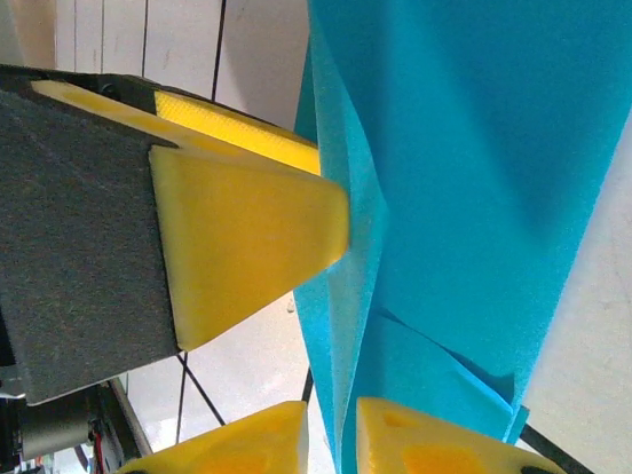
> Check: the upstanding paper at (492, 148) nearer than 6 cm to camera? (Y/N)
N
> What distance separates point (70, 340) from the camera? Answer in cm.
7.7 cm
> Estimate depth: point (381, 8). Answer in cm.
11.7 cm
